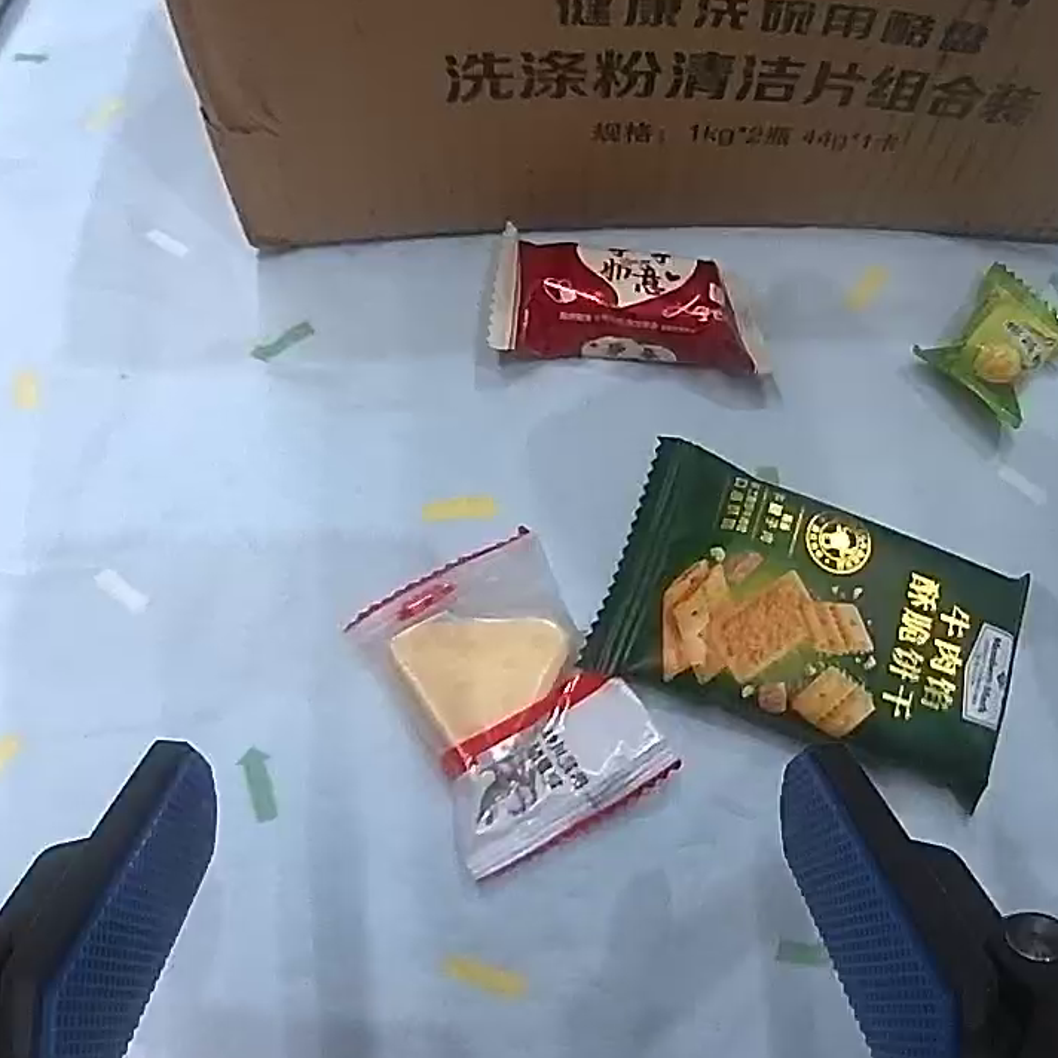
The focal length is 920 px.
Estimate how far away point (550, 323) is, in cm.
19.5
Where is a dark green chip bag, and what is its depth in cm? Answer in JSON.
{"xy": [768, 602], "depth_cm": 17.0}
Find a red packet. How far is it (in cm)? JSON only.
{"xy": [562, 299], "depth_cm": 19.3}
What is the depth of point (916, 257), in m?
0.21
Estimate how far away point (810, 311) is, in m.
0.21
